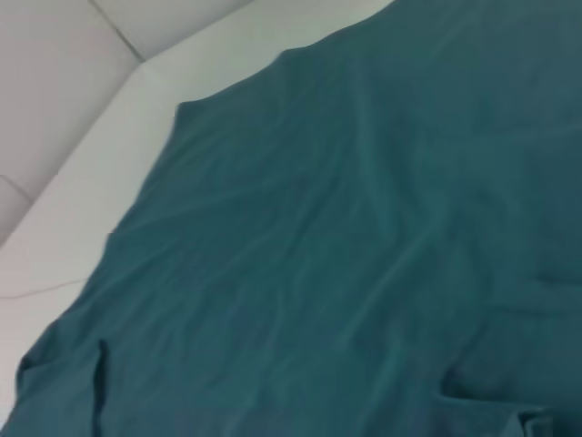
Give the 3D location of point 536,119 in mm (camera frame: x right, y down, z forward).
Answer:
(153, -64, 355)

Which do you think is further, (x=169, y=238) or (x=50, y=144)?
(x=50, y=144)

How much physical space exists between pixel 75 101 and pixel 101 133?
4.61 inches

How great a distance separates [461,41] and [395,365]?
0.305m

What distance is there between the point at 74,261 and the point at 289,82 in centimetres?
31.9

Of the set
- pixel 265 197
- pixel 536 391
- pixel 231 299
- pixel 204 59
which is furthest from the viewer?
pixel 204 59

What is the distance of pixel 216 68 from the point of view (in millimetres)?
822

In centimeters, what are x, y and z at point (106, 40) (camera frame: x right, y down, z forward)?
(-36.7, -34.8, 107.9)

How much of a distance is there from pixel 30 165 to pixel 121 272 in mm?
500

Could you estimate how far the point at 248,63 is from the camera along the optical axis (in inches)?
29.70

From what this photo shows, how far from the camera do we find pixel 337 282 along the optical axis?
0.357 metres

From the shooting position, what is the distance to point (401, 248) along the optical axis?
1.128ft

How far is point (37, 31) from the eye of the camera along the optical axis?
3.178ft

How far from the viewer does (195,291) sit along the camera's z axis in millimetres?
444

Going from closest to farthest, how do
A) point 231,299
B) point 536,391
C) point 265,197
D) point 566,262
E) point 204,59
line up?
point 536,391
point 566,262
point 231,299
point 265,197
point 204,59

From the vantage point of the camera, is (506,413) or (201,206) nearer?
(506,413)

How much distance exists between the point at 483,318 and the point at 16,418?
15.18 inches

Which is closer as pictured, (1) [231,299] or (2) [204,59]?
(1) [231,299]

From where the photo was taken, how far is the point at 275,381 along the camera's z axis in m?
0.328

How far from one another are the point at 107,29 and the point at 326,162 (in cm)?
79.8

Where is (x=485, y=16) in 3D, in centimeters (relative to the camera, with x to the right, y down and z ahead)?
(16.2, -17.4, 47.7)

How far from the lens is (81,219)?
0.715 m

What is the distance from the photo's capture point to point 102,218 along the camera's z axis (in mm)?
679
